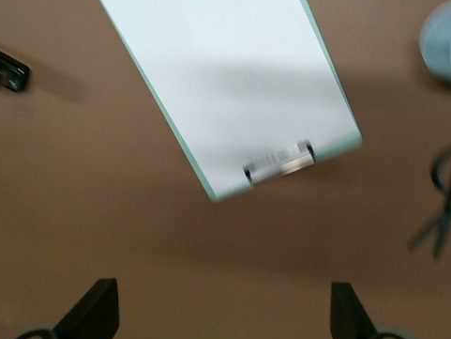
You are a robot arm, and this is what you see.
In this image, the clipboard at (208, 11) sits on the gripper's left.
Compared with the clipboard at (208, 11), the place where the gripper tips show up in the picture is lower.
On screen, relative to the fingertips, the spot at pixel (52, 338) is lower.
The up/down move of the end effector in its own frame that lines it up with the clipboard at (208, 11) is 20.2 centimeters up.
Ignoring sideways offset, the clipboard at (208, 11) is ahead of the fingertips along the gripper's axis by 29.2 centimeters.
